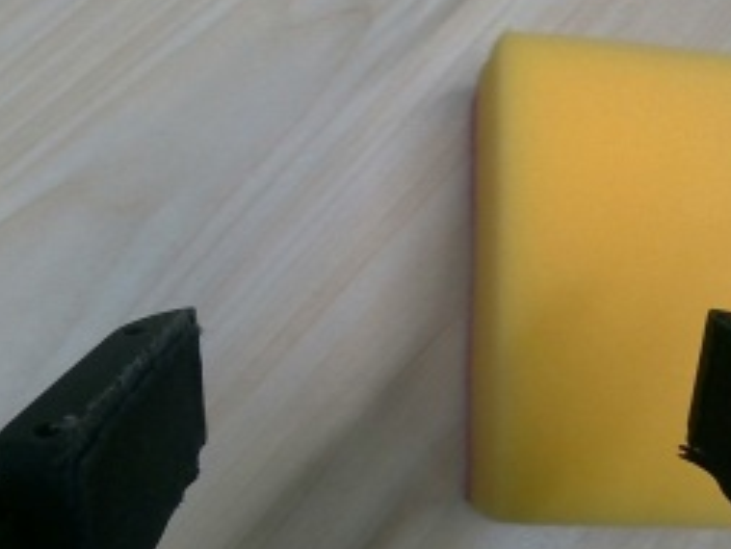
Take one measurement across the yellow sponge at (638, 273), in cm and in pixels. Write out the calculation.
Real size: about 10.9 cm
Endpoints: (634, 524), (643, 47)
Size in the image = sqrt((643 - 634)^2 + (524 - 47)^2) = 477 px
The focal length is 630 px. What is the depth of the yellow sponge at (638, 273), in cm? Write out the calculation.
Distance = focal length * real size / size in the image = 630 * 10.9 / 477 = 14.4 cm
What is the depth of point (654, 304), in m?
0.14
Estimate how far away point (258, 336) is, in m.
0.15
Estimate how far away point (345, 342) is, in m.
0.15
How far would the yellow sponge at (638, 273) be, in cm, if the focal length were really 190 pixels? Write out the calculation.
Distance = focal length * real size / size in the image = 190 * 10.9 / 477 = 4.3 cm
